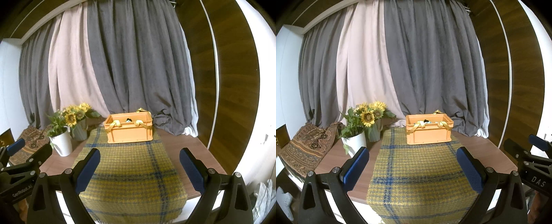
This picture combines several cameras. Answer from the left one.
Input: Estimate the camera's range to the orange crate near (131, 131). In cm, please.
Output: Depth: 63.9 centimeters.
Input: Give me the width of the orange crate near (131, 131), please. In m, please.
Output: Something like 0.283 meters.
